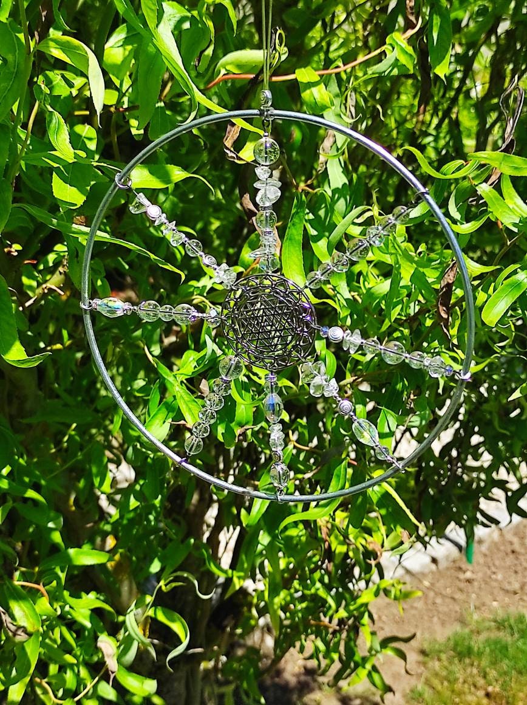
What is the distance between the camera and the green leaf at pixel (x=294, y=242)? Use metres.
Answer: ~0.597 m
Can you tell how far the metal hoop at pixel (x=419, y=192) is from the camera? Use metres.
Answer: ~0.481 m
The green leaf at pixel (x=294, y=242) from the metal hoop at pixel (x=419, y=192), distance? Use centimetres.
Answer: ~12.8 cm
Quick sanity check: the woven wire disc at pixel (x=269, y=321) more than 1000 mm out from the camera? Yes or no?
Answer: no
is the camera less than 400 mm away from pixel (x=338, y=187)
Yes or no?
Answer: no
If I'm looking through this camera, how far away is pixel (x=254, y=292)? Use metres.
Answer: ~0.518 m
